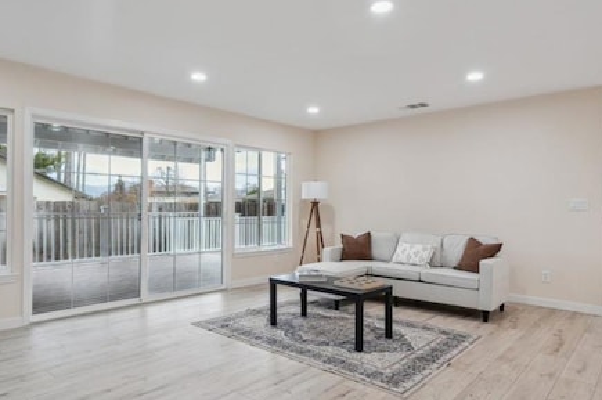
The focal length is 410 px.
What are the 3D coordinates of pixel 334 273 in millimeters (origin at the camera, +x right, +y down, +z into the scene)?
(369, 847, 4805)

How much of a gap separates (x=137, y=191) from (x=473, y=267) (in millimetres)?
3917

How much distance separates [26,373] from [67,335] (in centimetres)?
82

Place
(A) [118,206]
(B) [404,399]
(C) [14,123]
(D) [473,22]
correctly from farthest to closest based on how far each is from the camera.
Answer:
(A) [118,206], (C) [14,123], (D) [473,22], (B) [404,399]

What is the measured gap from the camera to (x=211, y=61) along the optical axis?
12.6ft

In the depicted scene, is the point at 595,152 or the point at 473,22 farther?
the point at 595,152

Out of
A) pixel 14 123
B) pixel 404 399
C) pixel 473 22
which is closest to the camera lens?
pixel 404 399

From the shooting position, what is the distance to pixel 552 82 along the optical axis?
4.56 meters

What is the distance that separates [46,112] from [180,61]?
147cm

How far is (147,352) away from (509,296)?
426cm

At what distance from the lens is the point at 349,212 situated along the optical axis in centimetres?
682

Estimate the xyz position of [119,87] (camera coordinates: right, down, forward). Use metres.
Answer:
(-2.07, -1.27, 4.59)

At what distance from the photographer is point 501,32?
3278 mm

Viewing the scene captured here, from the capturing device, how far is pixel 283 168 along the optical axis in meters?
6.80

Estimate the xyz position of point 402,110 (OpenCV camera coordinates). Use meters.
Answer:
(1.38, -1.24, 5.81)

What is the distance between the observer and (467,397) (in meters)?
2.61

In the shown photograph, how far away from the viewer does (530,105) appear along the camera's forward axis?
5128 mm

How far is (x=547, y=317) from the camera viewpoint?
14.8 ft

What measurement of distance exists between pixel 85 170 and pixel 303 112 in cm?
299

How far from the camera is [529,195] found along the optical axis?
16.8 ft

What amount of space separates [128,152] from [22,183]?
118 cm

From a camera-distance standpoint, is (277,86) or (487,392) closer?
(487,392)
